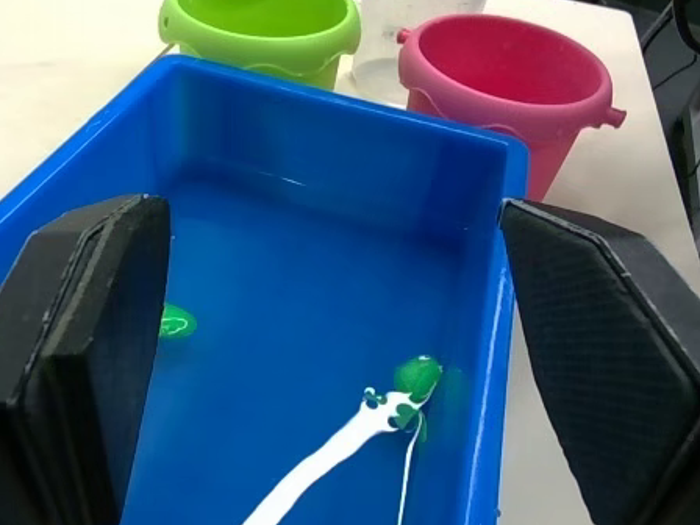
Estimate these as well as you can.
How far apart are the point at (497, 435) and the point at (96, 250) in real space, point to point?
The distance from the point at (497, 435) to the point at (96, 250) is 0.134 metres.

The point at (471, 380) — depth?
The estimated depth of the point at (471, 380) from the camera is 0.188 metres.

Estimate how far from the lens the point at (125, 200) is.
The point at (125, 200) is at a depth of 0.081 metres.

How far does the point at (405, 211) lie from the point of view of this shot?
The point at (405, 211) lies at roughly 0.303 metres from the camera.

